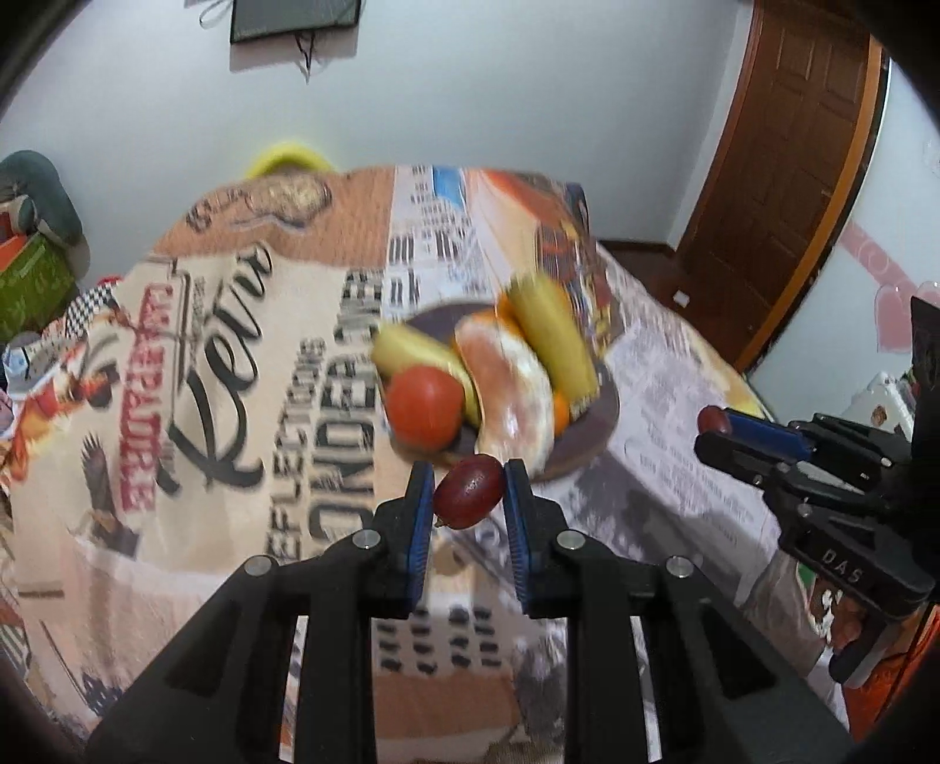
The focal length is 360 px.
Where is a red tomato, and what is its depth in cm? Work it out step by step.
Pixel: (422, 396)
Endpoints: (385, 409), (462, 409)
Size in the image = 462 - 385 = 77 px
Real size ≈ 4.4 cm
Depth = focal length · real size / size in the image = 360 · 4.4 / 77 = 20.6 cm
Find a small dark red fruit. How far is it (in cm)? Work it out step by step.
Pixel: (471, 489)
Endpoints: (441, 523), (497, 460)
Size in the image = √((497 - 441)² + (523 - 460)²) = 84 px
Real size ≈ 2.8 cm
Depth = focal length · real size / size in the image = 360 · 2.8 / 84 = 12.0 cm
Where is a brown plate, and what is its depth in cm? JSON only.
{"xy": [586, 436], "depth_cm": 25.8}
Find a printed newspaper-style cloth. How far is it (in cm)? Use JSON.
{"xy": [210, 428], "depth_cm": 21.6}
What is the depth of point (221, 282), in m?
0.30
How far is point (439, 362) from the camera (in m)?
0.24
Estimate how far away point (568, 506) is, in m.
0.23
